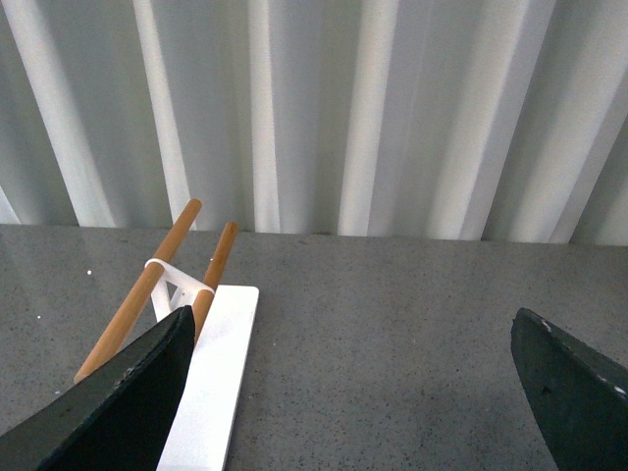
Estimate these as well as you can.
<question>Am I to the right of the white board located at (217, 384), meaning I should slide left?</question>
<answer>Yes.</answer>
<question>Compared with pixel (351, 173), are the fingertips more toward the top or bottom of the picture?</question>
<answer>Bottom.</answer>
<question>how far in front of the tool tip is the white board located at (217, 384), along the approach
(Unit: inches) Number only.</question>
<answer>7.5</answer>
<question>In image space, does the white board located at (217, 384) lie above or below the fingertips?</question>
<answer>Below.</answer>
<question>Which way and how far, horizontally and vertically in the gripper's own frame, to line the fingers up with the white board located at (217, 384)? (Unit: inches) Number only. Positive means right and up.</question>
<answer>(-4.1, -9.9)</answer>
